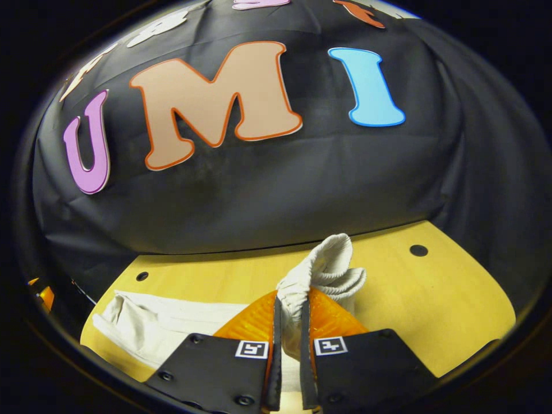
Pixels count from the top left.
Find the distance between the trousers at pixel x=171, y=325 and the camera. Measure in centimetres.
approximately 26.3 cm

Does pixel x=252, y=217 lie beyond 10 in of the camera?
yes

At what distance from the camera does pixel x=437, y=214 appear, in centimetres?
approximately 47.9 cm

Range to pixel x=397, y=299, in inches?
approximately 10.3 in

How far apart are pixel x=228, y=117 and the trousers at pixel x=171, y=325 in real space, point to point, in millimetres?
approximately 520 mm

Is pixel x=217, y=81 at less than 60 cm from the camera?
yes

